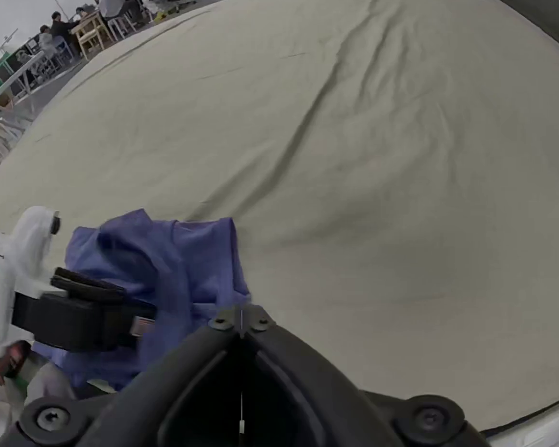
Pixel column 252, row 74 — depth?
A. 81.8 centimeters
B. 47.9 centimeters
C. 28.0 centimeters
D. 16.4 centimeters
B
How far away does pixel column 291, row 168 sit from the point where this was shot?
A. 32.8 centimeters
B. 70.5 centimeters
A
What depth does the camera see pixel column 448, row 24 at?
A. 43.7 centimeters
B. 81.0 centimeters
A
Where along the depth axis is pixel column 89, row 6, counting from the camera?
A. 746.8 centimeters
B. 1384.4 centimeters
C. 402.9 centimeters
C
